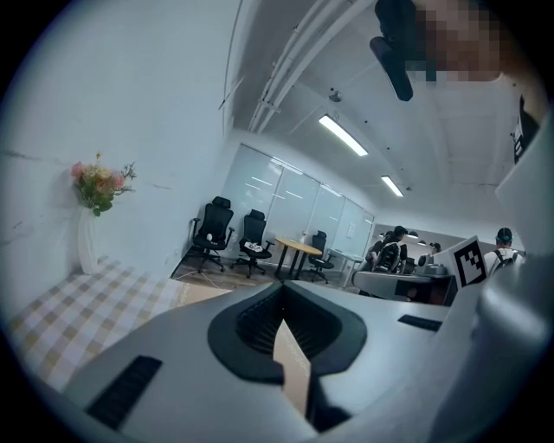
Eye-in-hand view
Not the pixel distance, the real one: how far is the round table near (299, 248) from the spot at pixel (360, 262) (meters)? Reply in plain English. Answer: It comes to 1.78 m.
From the camera, how far is the spot at pixel (213, 205) (meters)? Reply in plain English. Answer: Estimated at 2.18 m.
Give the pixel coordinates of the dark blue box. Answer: I don't see any dark blue box in this image.
How far is the spot at pixel (306, 201) beyond the spot at pixel (172, 157) as seen from the camera (meters)? Reply in plain English. Answer: Close to 2.47 m.
